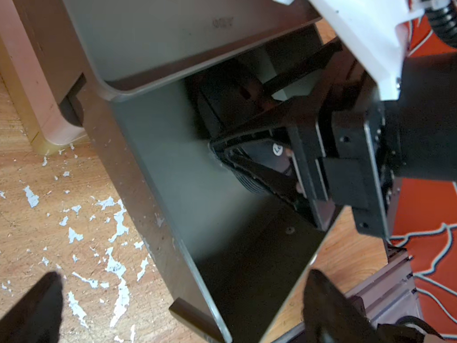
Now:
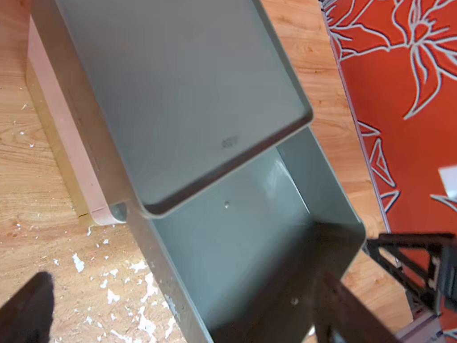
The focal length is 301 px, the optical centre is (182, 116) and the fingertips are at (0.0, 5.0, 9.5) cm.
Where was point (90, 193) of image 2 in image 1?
[37, 97]
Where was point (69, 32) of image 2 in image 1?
out of view
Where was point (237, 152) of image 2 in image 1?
[230, 38]
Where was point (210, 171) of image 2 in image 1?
[196, 55]
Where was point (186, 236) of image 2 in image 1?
[163, 155]
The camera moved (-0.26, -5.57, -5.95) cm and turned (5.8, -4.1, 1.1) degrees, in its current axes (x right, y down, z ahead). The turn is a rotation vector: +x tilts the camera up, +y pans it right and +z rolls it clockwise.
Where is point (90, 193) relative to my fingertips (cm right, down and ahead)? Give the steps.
Same point in image 1: (37, 97)
Lens distortion: small, but non-square pixels can throw off triangulation
Depth ≈ 28.0 cm
Right of the camera ≈ -8.5 cm
Down from the camera ≈ 6.7 cm
Offset = (right, down, depth) - fingertips = (-8.5, 6.7, 28.0) - (0.0, 5.0, 9.5) = (-8.5, 1.7, 18.5) cm
Between the fingers? no
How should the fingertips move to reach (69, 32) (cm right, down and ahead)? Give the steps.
Same point in image 1: out of view, so can't triangulate
Depth ≈ 20.0 cm
Right of the camera ≈ -7.5 cm
Down from the camera ≈ -5.2 cm
Offset = (right, down, depth) - fingertips = (-7.5, -5.2, 20.0) - (0.0, 5.0, 9.5) = (-7.5, -10.2, 10.5) cm
Between the fingers? no
